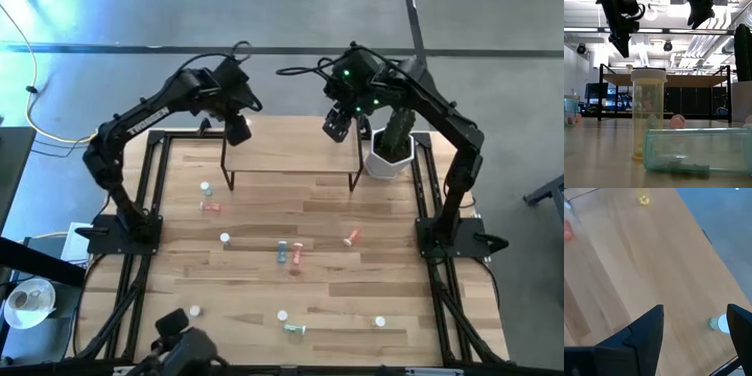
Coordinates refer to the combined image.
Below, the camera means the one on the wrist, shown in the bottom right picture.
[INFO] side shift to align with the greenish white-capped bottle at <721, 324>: right: 2 in
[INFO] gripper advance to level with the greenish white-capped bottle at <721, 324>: 4 in
